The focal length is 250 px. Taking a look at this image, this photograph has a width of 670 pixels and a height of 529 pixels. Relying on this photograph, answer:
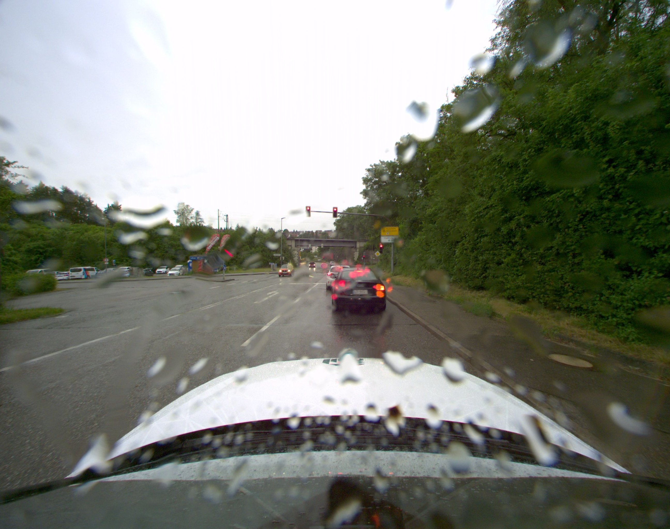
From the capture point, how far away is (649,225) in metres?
4.32

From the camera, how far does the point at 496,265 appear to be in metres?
8.62

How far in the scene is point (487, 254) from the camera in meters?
8.76

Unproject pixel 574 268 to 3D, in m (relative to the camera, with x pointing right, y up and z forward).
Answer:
(5.24, -0.13, 5.60)

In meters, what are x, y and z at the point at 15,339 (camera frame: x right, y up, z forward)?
(-6.88, -1.60, 5.32)

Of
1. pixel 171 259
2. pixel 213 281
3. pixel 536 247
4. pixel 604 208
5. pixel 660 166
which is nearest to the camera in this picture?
pixel 660 166

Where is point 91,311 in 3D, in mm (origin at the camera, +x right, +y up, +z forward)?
(-9232, -1770, 9306)

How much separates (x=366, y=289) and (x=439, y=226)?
7.40 m

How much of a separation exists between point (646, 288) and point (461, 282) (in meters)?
6.34

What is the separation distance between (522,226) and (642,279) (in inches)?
120

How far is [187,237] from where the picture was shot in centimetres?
6348

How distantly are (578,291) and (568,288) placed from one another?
0.16 meters

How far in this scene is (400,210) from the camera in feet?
94.4

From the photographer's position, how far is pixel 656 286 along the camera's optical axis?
4.01 metres

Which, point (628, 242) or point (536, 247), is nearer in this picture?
point (628, 242)

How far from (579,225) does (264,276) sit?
30985mm

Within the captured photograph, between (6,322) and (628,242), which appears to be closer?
(628,242)

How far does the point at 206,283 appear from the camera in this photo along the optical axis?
2160cm

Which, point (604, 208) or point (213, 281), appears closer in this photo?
point (604, 208)

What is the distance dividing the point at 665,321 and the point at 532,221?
353 centimetres

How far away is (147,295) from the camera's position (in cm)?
1407

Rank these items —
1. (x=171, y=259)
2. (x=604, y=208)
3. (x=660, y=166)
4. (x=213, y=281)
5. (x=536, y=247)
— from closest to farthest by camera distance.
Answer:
(x=660, y=166) → (x=604, y=208) → (x=536, y=247) → (x=213, y=281) → (x=171, y=259)

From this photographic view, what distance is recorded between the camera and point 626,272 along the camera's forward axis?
15.6ft
